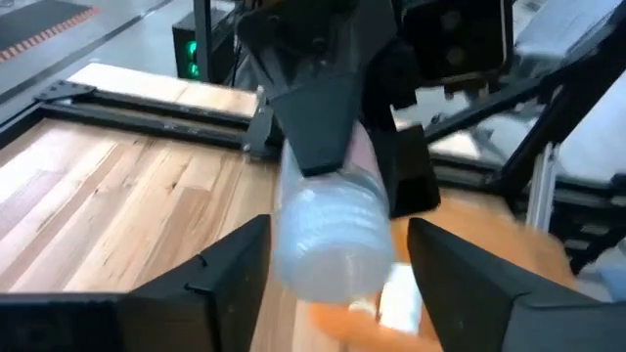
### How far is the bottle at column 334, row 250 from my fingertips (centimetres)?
2.4 centimetres

